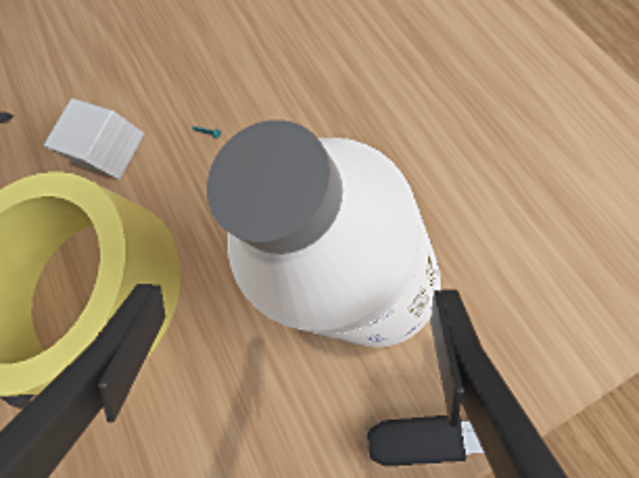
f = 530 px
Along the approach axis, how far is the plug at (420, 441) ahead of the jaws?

3.8 cm

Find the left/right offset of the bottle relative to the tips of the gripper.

Right: 1.3 cm

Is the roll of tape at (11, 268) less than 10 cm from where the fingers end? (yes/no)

No

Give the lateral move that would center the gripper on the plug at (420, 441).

Right: 4.1 cm

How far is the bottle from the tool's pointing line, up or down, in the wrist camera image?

Up: 1.0 cm

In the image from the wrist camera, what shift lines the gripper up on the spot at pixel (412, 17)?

Right: 4.8 cm / up: 4.3 cm

